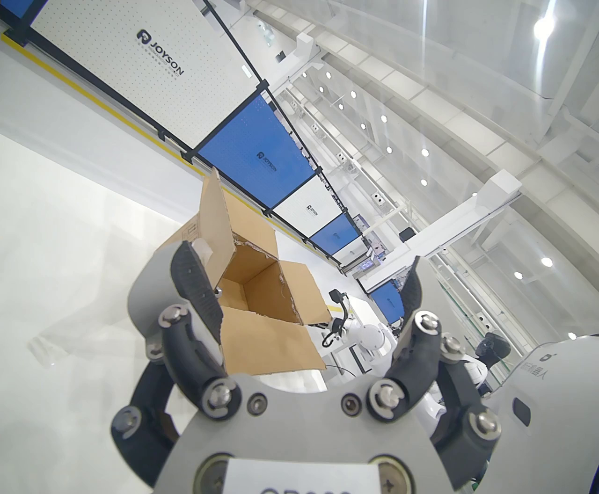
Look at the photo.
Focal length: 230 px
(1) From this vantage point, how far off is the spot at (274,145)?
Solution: 2792 mm.
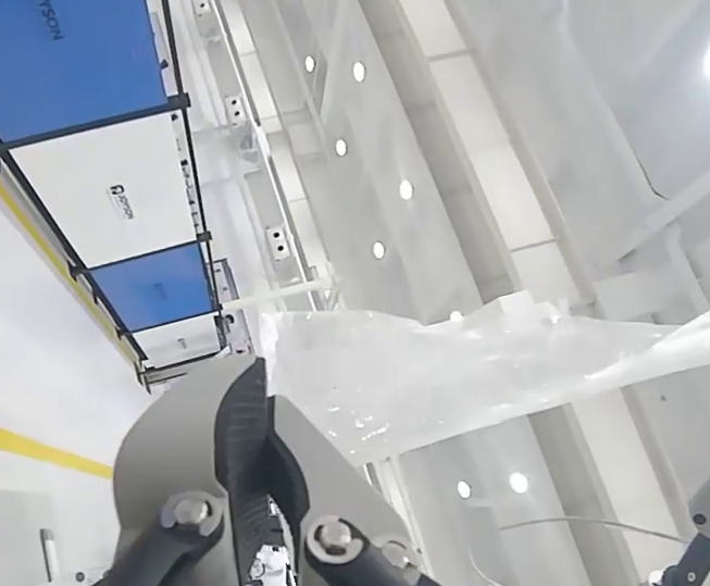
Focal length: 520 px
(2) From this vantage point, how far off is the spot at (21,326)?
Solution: 2518 mm.
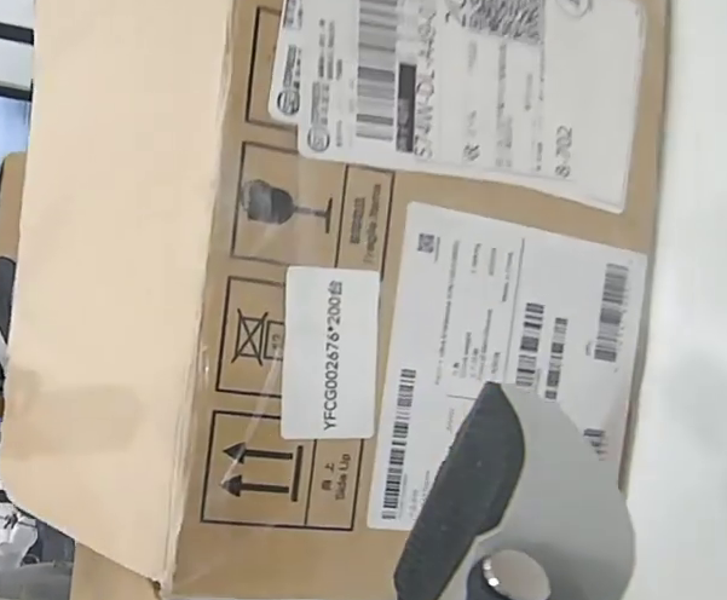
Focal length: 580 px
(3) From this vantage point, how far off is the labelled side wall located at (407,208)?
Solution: 207 mm.
